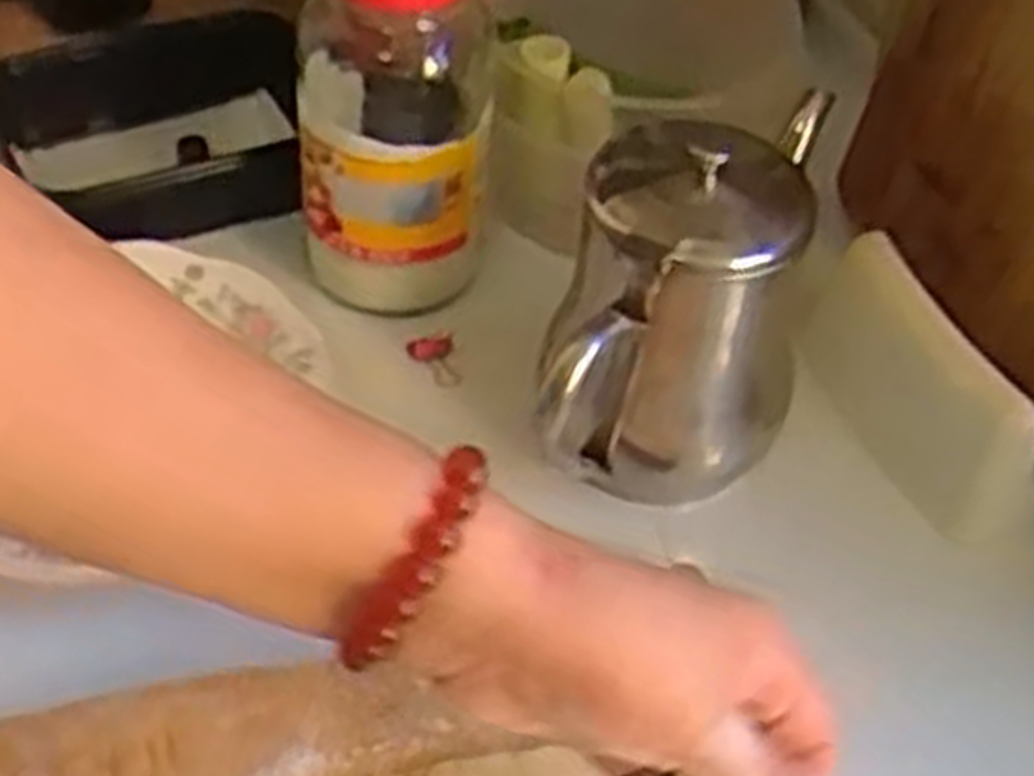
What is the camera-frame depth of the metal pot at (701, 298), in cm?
57.5
